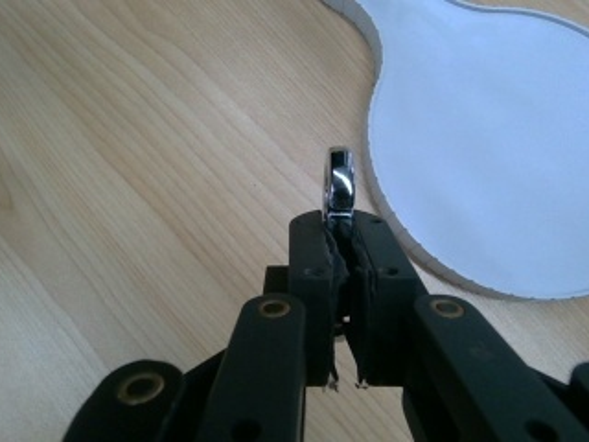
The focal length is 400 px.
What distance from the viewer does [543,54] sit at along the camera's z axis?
0.739 ft

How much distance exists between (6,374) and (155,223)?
100mm

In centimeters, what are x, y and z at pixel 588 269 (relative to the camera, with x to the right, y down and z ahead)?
(14.5, 2.4, 19.4)

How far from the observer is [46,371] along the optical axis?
195 millimetres

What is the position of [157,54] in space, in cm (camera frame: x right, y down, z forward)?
(-8.2, -9.9, 23.9)

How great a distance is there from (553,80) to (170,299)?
0.790 ft

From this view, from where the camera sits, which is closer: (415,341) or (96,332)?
(415,341)

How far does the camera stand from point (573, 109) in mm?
216

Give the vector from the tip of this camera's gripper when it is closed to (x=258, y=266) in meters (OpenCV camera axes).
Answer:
(-0.029, 0.017, 0.095)

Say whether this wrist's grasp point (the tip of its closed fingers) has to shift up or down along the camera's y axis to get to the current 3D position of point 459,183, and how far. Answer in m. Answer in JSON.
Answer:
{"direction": "up", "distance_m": 0.026}

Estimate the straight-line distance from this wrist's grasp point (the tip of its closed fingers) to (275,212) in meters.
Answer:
0.105

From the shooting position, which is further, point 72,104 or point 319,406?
point 72,104

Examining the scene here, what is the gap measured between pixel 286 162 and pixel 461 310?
0.526 ft

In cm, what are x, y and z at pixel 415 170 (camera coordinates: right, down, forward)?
(6.3, -2.6, 20.7)

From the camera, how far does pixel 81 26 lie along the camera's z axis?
24.4 centimetres

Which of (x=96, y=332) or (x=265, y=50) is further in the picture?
(x=265, y=50)

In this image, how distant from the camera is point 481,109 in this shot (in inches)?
8.52

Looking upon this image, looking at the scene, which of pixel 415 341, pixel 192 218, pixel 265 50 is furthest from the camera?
pixel 265 50

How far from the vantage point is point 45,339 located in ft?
0.652

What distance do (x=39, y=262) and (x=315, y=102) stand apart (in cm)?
17.1

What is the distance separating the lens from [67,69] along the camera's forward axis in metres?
0.236

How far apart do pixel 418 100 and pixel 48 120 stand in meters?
0.208

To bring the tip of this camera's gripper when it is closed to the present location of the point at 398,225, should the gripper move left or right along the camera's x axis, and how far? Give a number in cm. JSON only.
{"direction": "right", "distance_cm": 4.2}

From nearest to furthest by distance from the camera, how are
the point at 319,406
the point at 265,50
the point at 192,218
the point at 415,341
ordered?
1. the point at 415,341
2. the point at 319,406
3. the point at 192,218
4. the point at 265,50

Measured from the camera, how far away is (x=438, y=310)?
0.239 feet

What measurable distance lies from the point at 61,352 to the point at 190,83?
0.520 ft

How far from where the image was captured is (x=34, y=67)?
0.776ft
